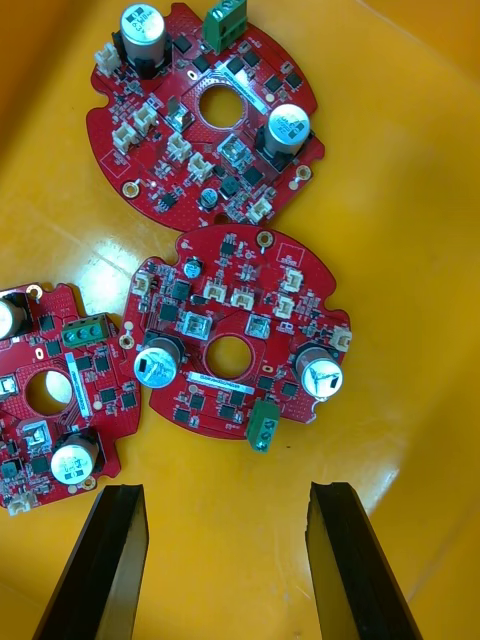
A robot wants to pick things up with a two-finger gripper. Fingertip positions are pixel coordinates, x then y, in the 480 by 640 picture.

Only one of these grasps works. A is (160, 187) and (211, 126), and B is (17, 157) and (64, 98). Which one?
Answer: A

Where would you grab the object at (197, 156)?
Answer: [[164, 185], [215, 134]]

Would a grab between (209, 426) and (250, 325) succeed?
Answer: No

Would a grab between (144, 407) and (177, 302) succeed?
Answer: Yes

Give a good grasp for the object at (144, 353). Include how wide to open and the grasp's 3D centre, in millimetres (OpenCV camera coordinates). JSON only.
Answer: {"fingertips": [[117, 335], [204, 376]], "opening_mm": 39, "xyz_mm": [-28, 18, 158]}

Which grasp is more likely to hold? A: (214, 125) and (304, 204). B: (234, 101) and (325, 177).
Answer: B

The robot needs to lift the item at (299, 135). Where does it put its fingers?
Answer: [[234, 114], [322, 164]]

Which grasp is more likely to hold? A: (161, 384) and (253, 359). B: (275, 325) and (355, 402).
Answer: B

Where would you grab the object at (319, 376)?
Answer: [[294, 324], [355, 388]]

